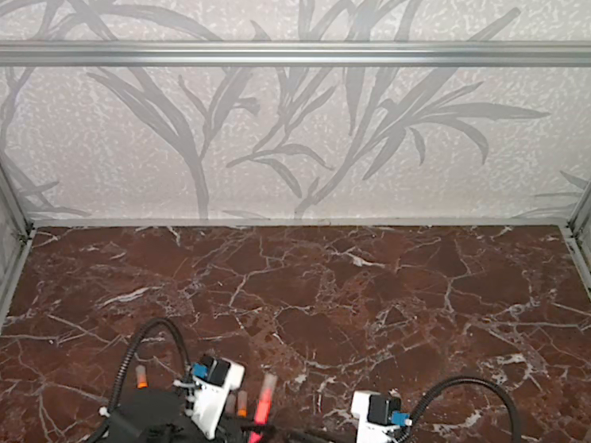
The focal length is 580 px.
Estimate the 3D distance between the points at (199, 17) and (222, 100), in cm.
15.4
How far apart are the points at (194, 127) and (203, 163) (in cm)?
8.5
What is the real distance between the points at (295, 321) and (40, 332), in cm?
46.9
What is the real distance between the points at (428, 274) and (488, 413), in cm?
30.4
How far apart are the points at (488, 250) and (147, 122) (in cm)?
72.4
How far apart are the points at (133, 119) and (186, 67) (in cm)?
15.1
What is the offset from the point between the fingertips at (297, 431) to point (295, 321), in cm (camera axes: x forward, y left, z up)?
35.2, -1.1, 11.0
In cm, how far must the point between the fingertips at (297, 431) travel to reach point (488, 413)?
40.1
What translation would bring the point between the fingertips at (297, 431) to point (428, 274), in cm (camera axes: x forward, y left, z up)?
42.8, -27.6, 19.6
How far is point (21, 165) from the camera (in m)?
1.159
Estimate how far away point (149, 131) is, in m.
1.107
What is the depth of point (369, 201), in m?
1.247
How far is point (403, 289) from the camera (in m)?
1.134
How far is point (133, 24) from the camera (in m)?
0.944
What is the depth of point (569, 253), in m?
1.206
